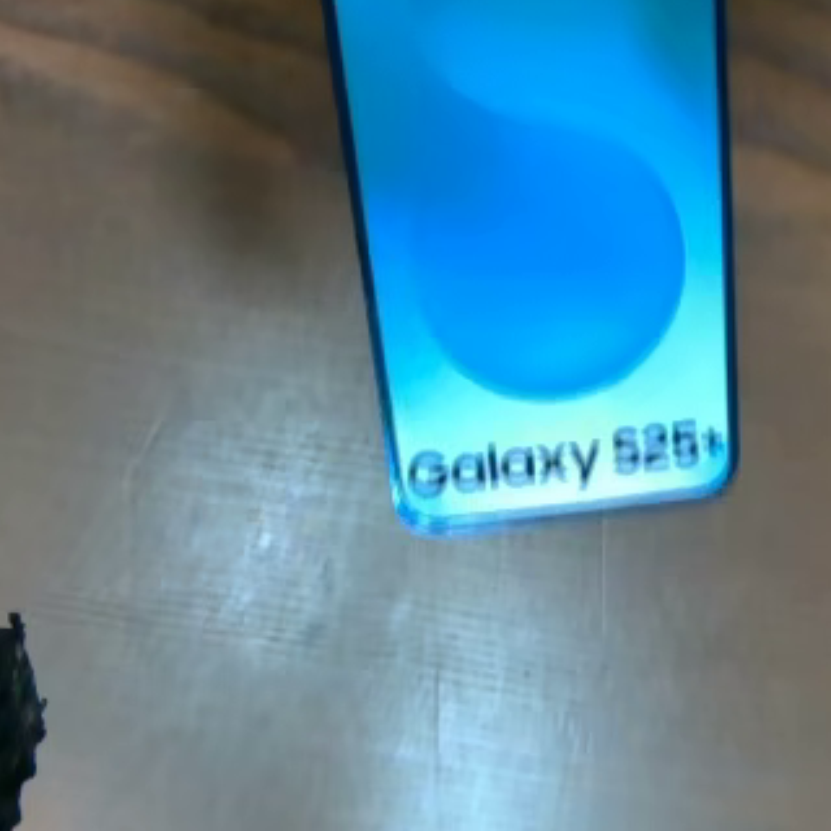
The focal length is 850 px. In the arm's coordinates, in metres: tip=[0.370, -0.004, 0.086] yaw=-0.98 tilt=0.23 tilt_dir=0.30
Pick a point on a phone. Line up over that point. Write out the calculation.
Phone: pixel (531, 35)
Where the gripper would land: (425, 456)
Error right in the image ≈ 0.020 m
Error up in the image ≈ 0.083 m
Image right, in the arm's axes = (cos(yaw), sin(yaw)) = (cos(-0.98), sin(-0.98)) = (0.557, -0.830)
Image up, in the arm's axes = (-sin(yaw), cos(yaw)) = (0.830, 0.557)
Move = error right × image right + error up × image up = 0.020 × (0.557, -0.830) + 0.083 × (0.830, 0.557) = (0.080, 0.030) m
New position = tip + move = (0.370, -0.004) + (0.080, 0.030) = (0.450, 0.026) m
Length of the move = √(0.080² + 0.030²) = 0.085 m
Lined up before moving (within 0.02 m)? 0.085 ≥ 0.02, so no
